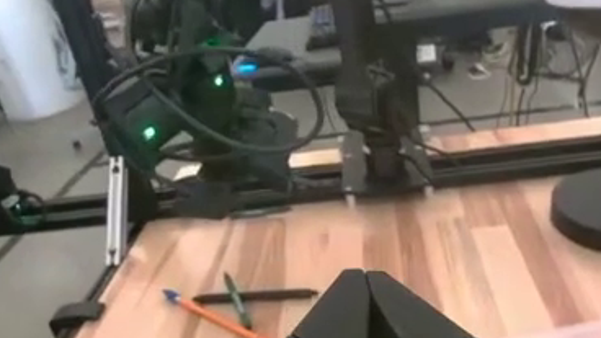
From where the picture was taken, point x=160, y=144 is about 479 millimeters away.
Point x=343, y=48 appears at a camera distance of 655 millimeters.
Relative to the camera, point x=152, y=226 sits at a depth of 782 millimeters.
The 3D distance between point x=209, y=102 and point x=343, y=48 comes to 223 millimeters.
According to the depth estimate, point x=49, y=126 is 4242 millimeters from the camera.
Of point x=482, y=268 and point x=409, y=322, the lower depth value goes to point x=409, y=322.
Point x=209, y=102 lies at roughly 500 millimeters from the camera.
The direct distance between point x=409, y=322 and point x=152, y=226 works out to 743 millimeters.
